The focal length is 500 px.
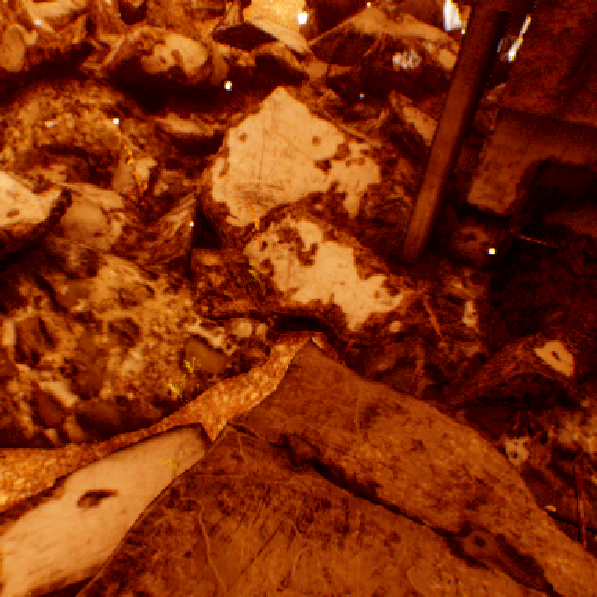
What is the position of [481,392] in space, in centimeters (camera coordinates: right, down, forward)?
(125, 66, 351)

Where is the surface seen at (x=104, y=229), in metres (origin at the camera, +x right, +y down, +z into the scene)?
(-1.90, -0.66, 4.80)

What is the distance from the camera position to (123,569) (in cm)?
179

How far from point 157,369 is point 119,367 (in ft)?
0.94

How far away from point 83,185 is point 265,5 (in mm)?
9637

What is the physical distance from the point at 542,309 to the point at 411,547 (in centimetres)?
272

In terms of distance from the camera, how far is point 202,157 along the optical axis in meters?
6.39

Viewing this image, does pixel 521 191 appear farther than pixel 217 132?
No

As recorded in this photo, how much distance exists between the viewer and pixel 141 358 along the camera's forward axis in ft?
12.5

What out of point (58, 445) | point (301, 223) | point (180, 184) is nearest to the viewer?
point (58, 445)

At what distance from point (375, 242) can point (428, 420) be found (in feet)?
7.27

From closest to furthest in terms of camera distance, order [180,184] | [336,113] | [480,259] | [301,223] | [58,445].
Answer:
[58,445], [480,259], [301,223], [180,184], [336,113]

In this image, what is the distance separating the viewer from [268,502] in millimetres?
2182

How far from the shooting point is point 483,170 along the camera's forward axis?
3.67 meters

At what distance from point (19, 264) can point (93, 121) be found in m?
2.79

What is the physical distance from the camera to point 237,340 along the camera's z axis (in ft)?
13.7

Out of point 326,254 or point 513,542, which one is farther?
point 326,254

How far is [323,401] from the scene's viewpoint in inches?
119

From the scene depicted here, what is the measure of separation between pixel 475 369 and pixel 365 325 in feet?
3.00

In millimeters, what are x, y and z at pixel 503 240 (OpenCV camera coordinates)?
(1636, -451, 4187)

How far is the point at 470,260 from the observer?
175 inches

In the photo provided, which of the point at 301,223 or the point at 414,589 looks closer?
the point at 414,589

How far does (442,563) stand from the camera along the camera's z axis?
2121mm
